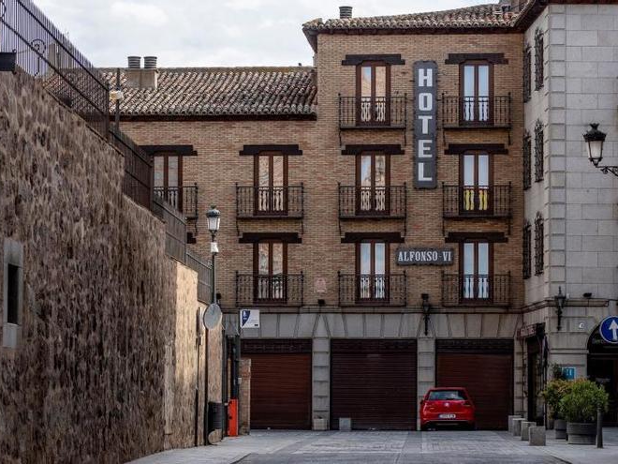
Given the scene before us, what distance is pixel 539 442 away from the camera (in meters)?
36.9

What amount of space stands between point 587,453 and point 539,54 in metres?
23.3

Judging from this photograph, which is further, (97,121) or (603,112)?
(603,112)

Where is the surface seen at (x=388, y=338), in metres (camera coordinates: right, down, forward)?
(2.61, 3.53, 55.46)

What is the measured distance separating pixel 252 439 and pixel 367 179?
684 inches

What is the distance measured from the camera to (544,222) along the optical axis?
171ft

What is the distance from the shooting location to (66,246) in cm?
2212

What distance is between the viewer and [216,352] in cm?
3995

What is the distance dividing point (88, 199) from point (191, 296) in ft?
39.0

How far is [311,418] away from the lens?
55.1 metres

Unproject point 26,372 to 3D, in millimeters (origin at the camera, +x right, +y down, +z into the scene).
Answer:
(-3344, 1664, 19849)

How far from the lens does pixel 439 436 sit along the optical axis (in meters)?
45.2

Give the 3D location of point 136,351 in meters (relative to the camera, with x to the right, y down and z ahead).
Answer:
(-2.90, 2.01, 28.10)

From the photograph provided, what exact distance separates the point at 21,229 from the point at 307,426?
36.5 metres

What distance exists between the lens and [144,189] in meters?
29.6

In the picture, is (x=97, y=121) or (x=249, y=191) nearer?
(x=97, y=121)

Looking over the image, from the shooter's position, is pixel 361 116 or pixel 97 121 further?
pixel 361 116

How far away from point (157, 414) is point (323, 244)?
26025mm

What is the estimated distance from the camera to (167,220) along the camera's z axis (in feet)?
105

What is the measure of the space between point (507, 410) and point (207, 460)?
93.2ft

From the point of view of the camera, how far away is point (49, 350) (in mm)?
21116
